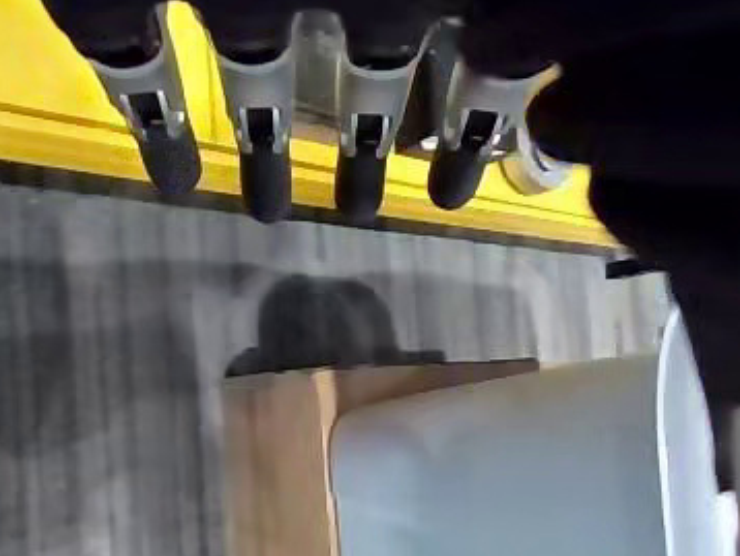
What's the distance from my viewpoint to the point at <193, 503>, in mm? 652
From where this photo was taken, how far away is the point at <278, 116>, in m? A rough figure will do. 0.15
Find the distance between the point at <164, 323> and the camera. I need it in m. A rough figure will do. 0.67
